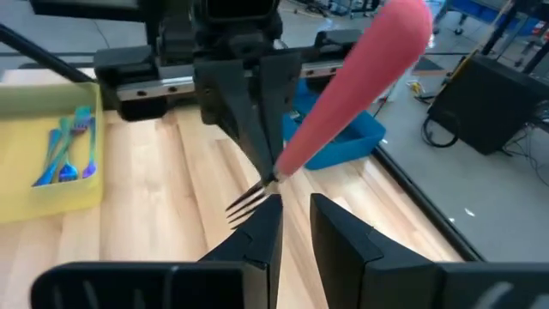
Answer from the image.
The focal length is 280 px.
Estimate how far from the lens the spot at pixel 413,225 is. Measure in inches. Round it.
About 19 in.
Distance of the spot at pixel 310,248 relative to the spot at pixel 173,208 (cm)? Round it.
Roughly 22 cm in a straight line.
